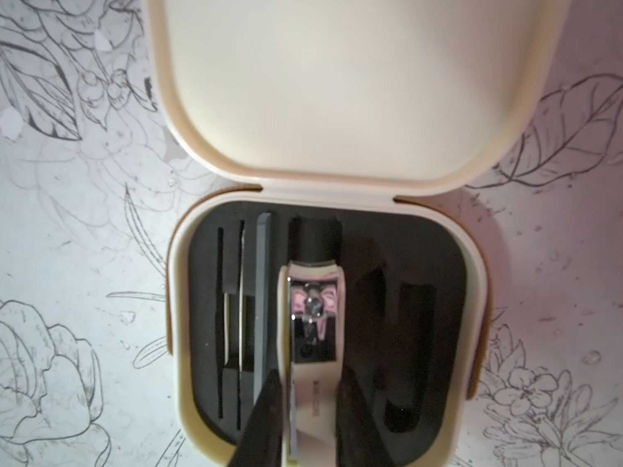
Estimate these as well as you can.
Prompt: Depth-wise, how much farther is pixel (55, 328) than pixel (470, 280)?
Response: 33 mm

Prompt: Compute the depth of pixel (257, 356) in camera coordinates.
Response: 102 mm

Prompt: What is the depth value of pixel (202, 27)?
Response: 77 mm

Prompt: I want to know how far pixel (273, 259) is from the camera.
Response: 96 mm

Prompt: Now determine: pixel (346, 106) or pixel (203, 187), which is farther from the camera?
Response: Pixel (203, 187)

